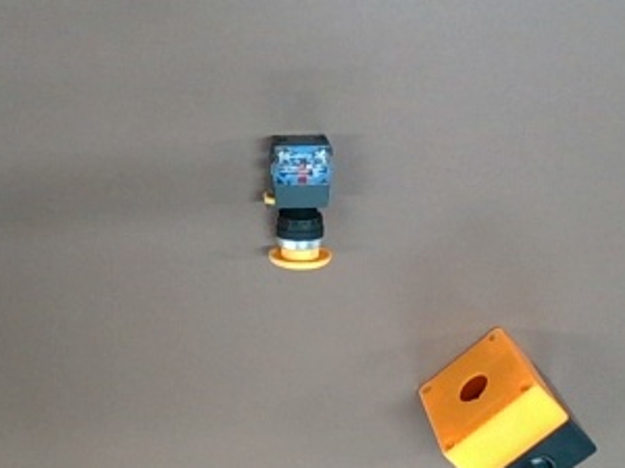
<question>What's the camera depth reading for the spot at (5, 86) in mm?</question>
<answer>463 mm</answer>
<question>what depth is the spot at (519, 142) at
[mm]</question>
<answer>506 mm</answer>
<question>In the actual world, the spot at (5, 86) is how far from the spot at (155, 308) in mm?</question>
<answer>169 mm</answer>
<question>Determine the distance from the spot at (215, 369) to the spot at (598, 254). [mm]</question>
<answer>264 mm</answer>
